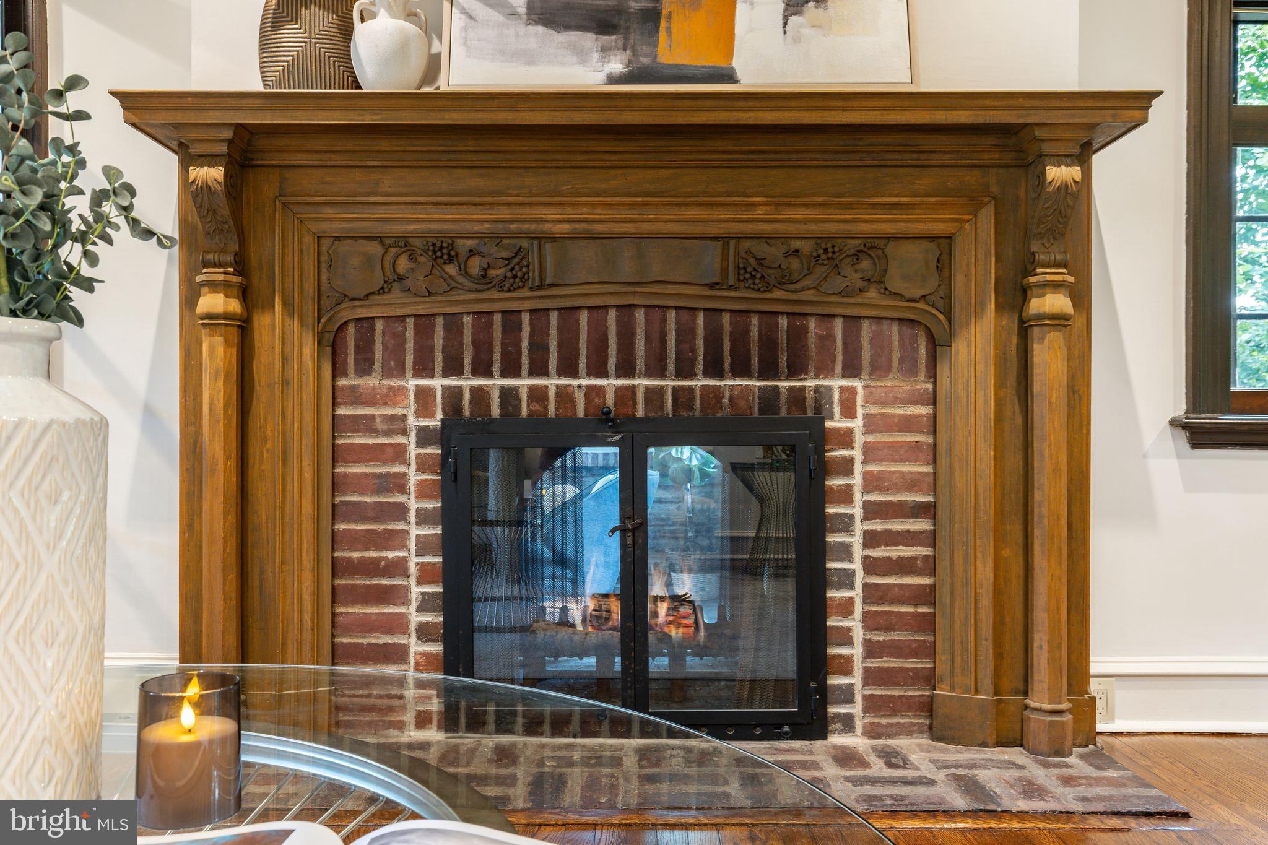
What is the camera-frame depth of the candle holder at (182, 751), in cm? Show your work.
Opposite edges: (188, 672), (188, 828)
True size parallel to the image plane ≈ 13.5 cm
Apparent size = 828 - 672 = 156 px
Focal length ≈ 990 px
Depth = focal length * true size / apparent size = 990 * 13.5 / 156 = 85.7 cm
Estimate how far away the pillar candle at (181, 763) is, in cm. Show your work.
Opposite edges: (190, 710), (190, 828)
True size parallel to the image plane ≈ 10.2 cm
Apparent size = 828 - 710 = 118 px
Depth = focal length * true size / apparent size = 990 * 10.2 / 118 = 85.6 cm
